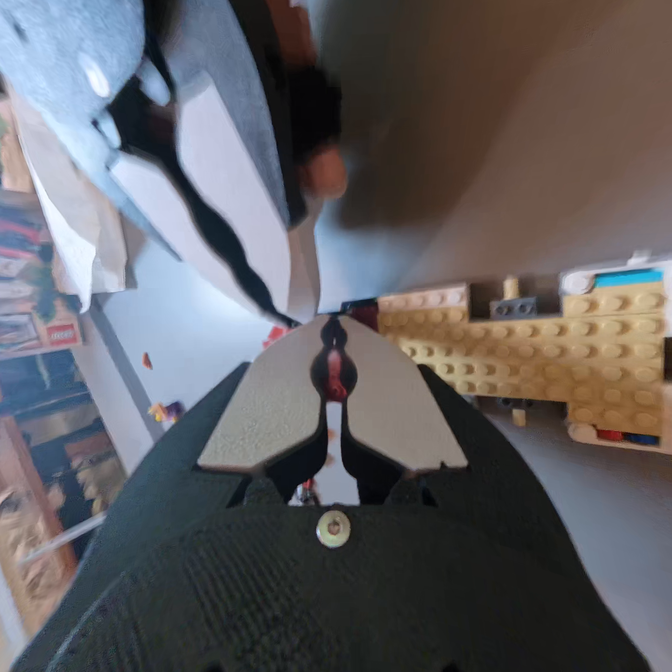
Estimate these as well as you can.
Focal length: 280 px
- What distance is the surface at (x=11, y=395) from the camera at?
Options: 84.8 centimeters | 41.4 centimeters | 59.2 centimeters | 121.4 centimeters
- 121.4 centimeters
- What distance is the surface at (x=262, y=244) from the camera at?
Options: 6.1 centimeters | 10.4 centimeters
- 10.4 centimeters
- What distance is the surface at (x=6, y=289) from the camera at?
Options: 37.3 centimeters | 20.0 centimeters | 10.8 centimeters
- 37.3 centimeters
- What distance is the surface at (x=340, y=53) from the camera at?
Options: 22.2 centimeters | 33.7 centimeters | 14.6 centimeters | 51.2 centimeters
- 14.6 centimeters
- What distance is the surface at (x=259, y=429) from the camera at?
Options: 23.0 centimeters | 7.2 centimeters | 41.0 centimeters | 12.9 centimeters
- 7.2 centimeters
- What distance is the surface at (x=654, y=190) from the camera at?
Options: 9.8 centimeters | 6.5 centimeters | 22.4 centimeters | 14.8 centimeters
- 9.8 centimeters
